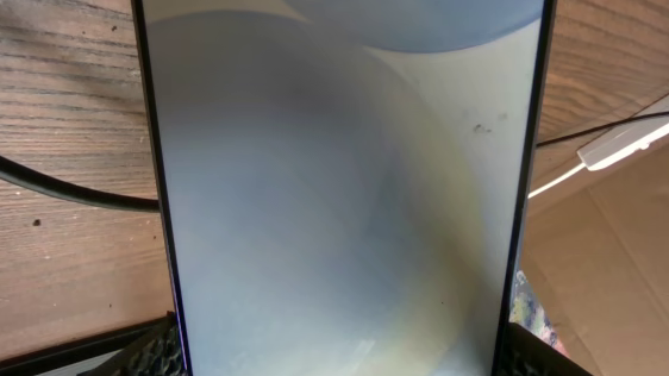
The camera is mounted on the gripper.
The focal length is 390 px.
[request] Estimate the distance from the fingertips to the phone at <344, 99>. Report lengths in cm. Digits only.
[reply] 5.8
